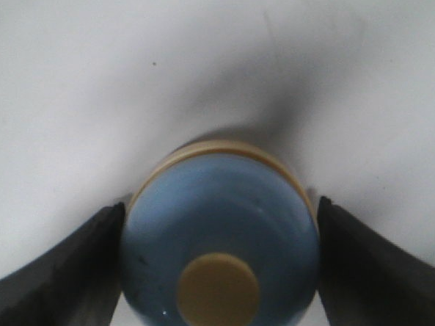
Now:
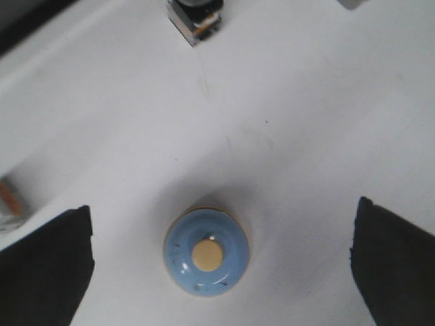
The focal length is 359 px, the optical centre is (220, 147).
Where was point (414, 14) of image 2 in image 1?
out of view
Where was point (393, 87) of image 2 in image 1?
out of view
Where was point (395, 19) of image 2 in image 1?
out of view
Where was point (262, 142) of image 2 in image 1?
[343, 20]
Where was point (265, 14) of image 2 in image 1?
out of view
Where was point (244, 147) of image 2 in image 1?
[303, 32]
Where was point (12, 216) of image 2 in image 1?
out of view
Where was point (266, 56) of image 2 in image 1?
out of view
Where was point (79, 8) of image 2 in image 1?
out of view
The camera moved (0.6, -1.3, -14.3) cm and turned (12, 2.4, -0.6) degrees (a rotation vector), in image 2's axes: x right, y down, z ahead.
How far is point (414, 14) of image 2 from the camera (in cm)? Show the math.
Same point in image 1: out of view, so can't triangulate
Depth ≈ 31.2 cm
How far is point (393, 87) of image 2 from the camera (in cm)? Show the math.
Same point in image 1: out of view, so can't triangulate
Depth ≈ 29.9 cm
